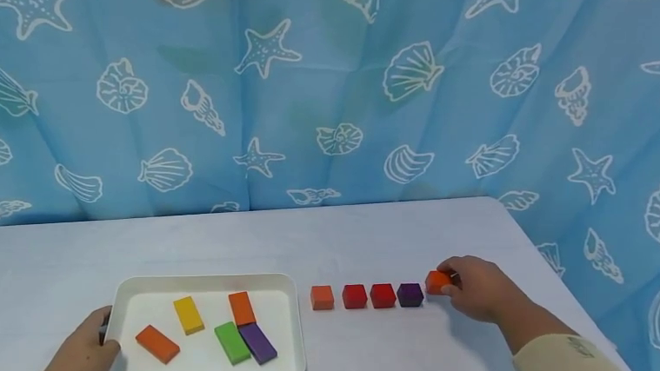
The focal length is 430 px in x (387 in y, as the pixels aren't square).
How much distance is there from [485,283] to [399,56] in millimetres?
373

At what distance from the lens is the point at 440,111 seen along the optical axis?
2.540 ft

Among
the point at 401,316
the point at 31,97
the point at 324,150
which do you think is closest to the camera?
the point at 31,97

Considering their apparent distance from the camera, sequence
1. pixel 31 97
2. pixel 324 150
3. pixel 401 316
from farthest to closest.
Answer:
1. pixel 324 150
2. pixel 401 316
3. pixel 31 97

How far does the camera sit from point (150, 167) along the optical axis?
708mm

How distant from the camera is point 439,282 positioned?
68.0 cm

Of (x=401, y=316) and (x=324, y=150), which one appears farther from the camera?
(x=324, y=150)

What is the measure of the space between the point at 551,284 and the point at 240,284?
19.65 inches

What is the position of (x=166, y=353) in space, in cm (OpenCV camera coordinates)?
(-22.7, 26.0, 55.5)

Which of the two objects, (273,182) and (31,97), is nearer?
(31,97)

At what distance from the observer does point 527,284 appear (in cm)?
73.4

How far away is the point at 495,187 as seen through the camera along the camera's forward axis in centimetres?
93.9

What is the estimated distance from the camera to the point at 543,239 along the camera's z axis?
953 mm

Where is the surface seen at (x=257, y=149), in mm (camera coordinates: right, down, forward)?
(-126, -69, 736)

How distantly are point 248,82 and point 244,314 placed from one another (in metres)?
0.387

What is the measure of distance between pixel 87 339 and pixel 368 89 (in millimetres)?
559

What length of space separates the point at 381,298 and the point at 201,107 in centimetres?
42.9

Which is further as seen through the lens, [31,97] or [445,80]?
[445,80]

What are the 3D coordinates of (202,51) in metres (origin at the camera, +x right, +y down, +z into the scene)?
(-0.179, -0.208, 0.599)

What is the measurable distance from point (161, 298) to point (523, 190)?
2.394 feet

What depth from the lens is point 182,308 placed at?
60.7cm

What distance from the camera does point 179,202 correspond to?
2.558 ft

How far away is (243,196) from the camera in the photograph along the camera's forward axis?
78.3 cm
